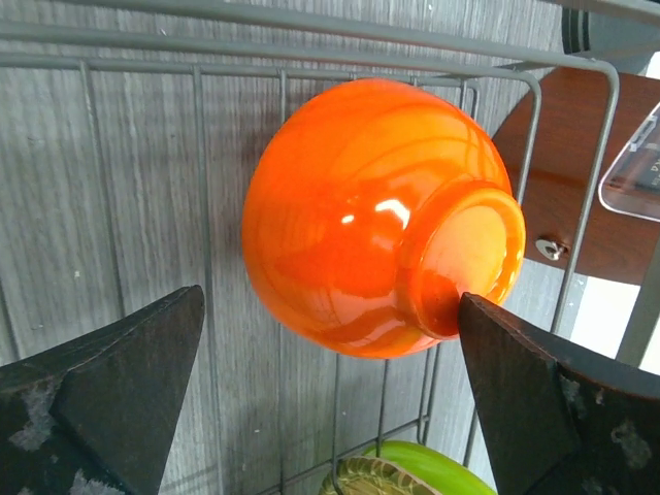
For a two-finger grasp, how wide is the orange bowl seen at (383, 222) (inches)?
Answer:
3.7
Give the depth of the dish rack seen at (422, 71) relative to the camera. (Unit: inches)
Answer:
8.4
what's the real distance the dish rack seen at (422, 71) to the orange bowl seen at (383, 222)
(Unit: inches)
Answer:
4.7
